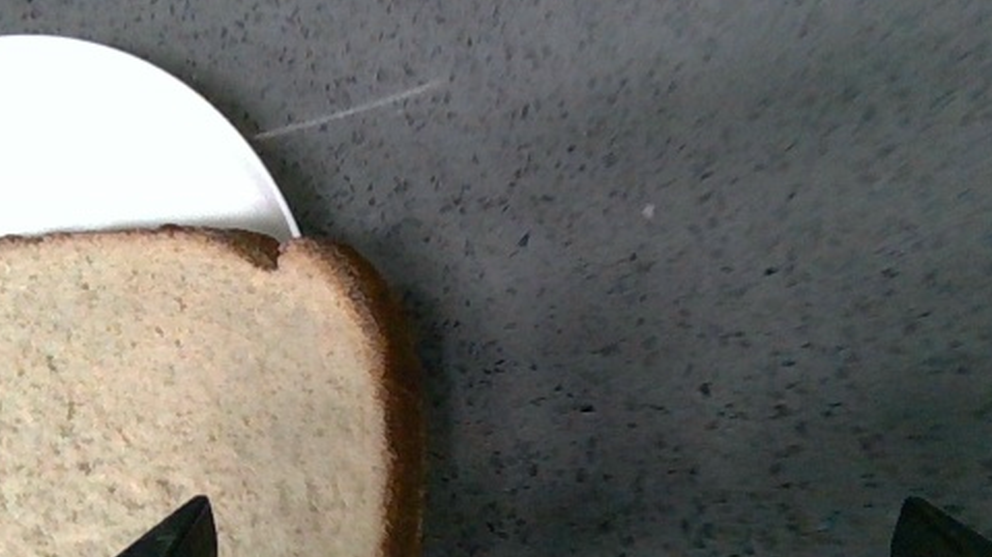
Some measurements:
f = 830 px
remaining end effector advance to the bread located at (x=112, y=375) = 3.0 in.
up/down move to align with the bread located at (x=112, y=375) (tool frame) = 1.2 in down.
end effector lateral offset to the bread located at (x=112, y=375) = 3.5 in left.
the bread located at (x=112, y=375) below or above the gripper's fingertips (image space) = Above.
